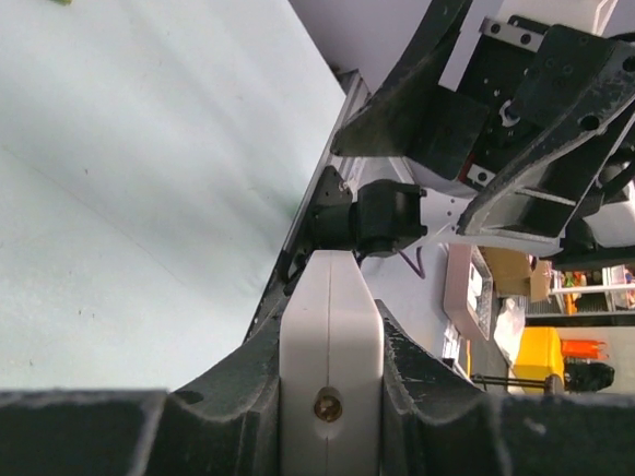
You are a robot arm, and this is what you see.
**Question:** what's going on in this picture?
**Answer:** a wrist camera looks over a mostly bare pale tabletop, with a black and white robot arm at the right and some cluttered shelves in the background.

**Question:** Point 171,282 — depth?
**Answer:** 0.450m

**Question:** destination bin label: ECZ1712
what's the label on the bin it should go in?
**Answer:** ECZ1712

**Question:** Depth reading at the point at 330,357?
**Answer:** 0.085m

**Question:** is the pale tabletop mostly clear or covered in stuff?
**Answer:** mostly clear

